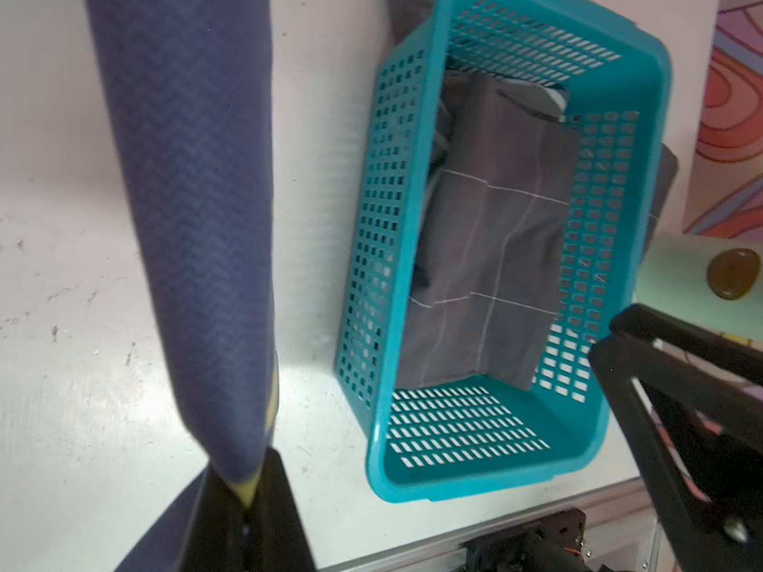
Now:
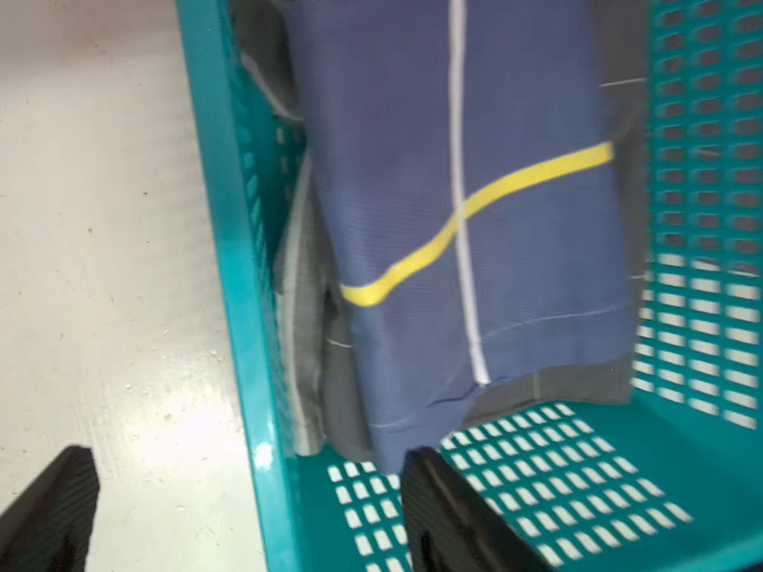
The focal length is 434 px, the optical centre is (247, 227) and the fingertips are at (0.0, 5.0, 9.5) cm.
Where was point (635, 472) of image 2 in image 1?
[522, 424]
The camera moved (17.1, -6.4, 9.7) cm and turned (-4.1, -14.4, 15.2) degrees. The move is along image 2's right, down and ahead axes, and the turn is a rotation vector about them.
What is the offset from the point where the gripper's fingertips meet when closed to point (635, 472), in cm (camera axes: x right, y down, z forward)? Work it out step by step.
In image 1: (522, 424)
Lens distortion: small
Corrected for the turn = (522, 424) rotated by (4.1, 14.4, -15.2) degrees = (749, 320)
Disparity in y = 320 − 472 = -152 px
Pixels from centre = 320 − 227 = 93 px
Depth = (focal length × move down − pixels from centre × move ahead) ÷ disparity = (434 × (-6.4) − 93 × 9.7) ÷ (-152) = (-2777.6 − 902.1) ÷ (-152) = -3679.7 ÷ (-152) = 24.2 cm
Right of the camera ≈ 21.7 cm
Down from the camera ≈ 12.9 cm
From the fingertips = (right, down, depth) − fingertips = (21.7, 12.9, 24.2) − (0.0, 5.0, 9.5) = (21.7, 7.9, 14.7) cm
Would the fingertips close on that exact spot? no
